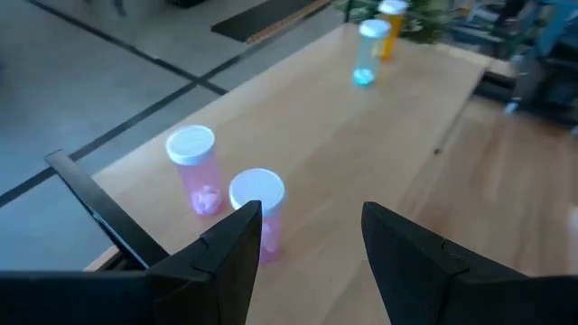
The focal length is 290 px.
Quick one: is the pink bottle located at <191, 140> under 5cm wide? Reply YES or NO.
YES

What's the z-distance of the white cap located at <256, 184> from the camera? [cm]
14.4cm

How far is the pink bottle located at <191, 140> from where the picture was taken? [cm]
16.3cm

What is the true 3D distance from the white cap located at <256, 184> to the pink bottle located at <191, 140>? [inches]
1.9in

